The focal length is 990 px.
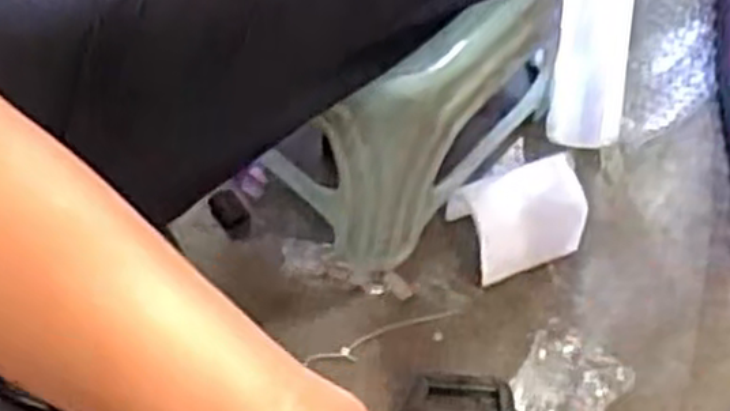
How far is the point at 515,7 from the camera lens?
781 millimetres

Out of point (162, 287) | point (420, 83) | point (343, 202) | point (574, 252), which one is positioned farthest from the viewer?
point (574, 252)

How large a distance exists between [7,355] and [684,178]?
2.539ft

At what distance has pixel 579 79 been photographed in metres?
0.987

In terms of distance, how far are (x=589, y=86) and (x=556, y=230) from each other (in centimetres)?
17.5

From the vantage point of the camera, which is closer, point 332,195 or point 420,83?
point 420,83

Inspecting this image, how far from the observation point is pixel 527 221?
2.892 feet

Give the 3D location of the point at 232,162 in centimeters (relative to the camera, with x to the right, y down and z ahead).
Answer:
(-8.8, -2.8, 65.4)

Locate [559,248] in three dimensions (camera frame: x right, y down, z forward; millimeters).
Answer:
(172, 40, 907)

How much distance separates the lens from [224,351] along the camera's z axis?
1.013 feet

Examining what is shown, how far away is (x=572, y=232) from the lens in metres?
0.901

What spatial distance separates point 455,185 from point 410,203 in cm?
7.9

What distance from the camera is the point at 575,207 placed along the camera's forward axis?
896 mm

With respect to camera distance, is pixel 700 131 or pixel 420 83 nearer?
pixel 420 83

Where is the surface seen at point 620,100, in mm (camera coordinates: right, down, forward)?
(247, -101, 1007)

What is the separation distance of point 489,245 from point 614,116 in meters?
0.216

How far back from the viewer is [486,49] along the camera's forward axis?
78.4 cm

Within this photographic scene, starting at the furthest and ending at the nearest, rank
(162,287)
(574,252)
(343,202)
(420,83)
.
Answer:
1. (574,252)
2. (343,202)
3. (420,83)
4. (162,287)

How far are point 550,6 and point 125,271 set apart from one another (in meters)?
0.561

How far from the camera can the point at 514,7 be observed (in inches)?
30.71

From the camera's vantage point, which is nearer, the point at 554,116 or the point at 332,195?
the point at 332,195

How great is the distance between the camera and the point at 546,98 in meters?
0.964

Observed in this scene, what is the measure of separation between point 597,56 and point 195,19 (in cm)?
52.8
